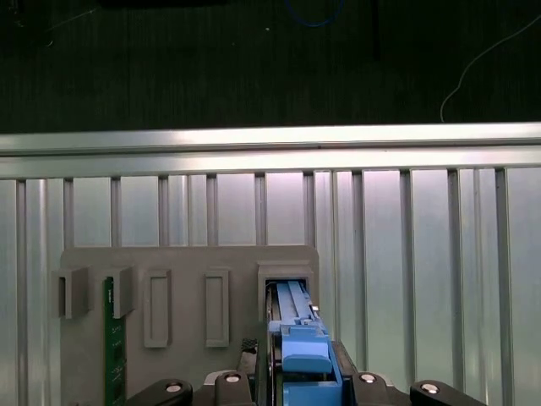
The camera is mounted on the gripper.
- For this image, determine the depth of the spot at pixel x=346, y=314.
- Estimated at 0.273 metres.
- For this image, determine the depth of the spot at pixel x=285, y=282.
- Estimated at 0.232 metres.
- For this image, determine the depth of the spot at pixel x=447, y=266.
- Estimated at 0.274 metres.
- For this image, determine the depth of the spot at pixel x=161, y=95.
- Estimated at 1.101 metres.
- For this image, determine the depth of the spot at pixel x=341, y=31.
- Estimated at 1.103 metres.
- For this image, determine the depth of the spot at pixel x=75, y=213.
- Estimated at 0.271 metres.
